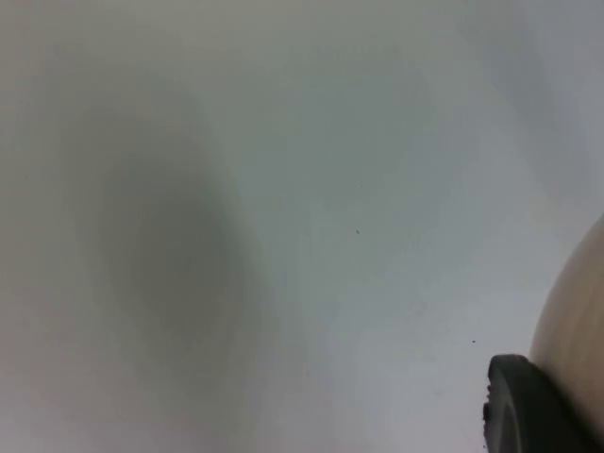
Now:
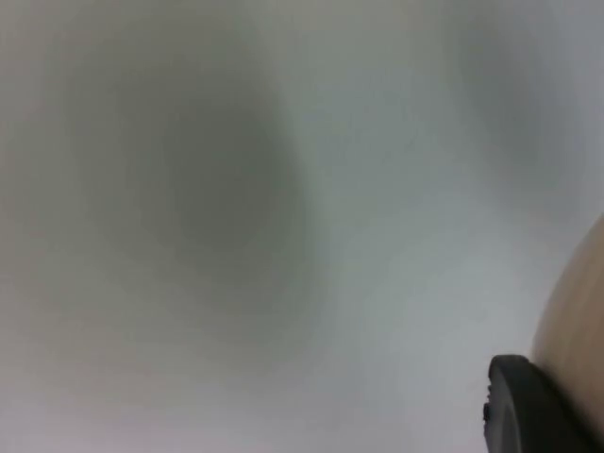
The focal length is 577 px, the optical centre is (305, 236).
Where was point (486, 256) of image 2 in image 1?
[435, 329]
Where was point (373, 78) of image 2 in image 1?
[312, 179]
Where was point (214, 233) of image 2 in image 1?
[170, 337]
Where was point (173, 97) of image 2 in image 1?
[126, 218]
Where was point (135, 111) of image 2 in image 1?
[91, 234]
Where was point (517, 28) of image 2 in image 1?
[443, 119]
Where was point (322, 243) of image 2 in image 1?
[275, 334]
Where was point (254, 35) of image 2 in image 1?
[198, 154]
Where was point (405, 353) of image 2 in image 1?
[365, 432]
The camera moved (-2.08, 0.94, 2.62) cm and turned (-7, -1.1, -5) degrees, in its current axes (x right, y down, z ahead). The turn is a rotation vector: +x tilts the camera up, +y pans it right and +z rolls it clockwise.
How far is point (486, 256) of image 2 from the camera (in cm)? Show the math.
Match in image 1: (435, 329)
Lens distortion: small
Without the rotation = (435, 329) rotated by (7, 1.1, 5) degrees = (439, 269)
Parallax in x = 439 − 486 = -47 px
Pixels from centre = 439 − 305 = 134 px
Depth = (focal length × move right − pixels from centre × move ahead) / parallax = (577 × (-2.08) − 134 × 2.62) / (-47) = (-1200.16 − 351.08) / (-47) = -1551.24 / (-47) = 33.0 cm
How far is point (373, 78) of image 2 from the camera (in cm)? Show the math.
Match in image 1: (312, 179)
Lens distortion: small
Without the rotation = (312, 179) rotated by (7, 1.1, 5) degrees = (331, 108)
Parallax in x = 331 − 373 = -42 px
Pixels from centre = 331 − 305 = 26 px
Depth = (focal length × move right − pixels from centre × move ahead) / parallax = (577 × (-2.08) − 26 × 2.62) / (-42) = (-1200.16 − 68.12) / (-42) = -1268.28 / (-42) = 30.2 cm
